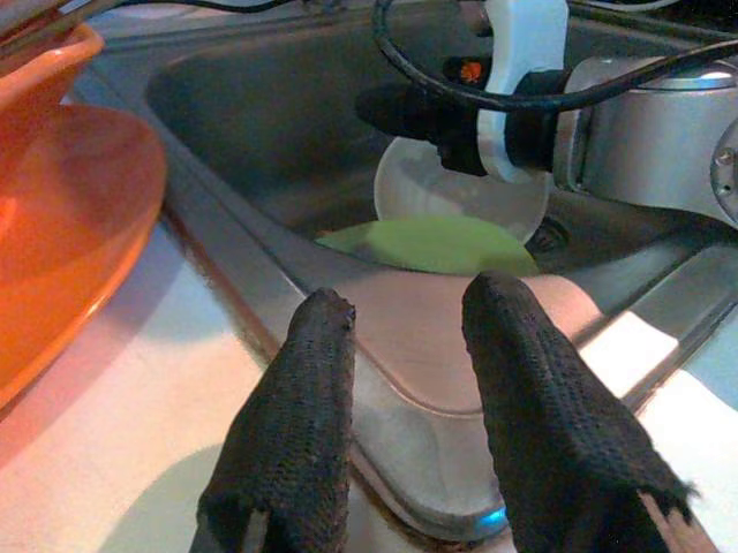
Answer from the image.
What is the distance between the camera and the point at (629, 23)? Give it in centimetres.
48 centimetres

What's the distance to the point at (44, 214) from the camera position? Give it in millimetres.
167 millimetres

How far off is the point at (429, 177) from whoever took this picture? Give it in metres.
0.44 metres

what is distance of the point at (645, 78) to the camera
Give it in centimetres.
17 centimetres

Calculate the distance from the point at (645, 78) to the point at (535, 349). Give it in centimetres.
15 centimetres

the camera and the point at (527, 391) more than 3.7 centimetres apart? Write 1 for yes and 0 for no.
1

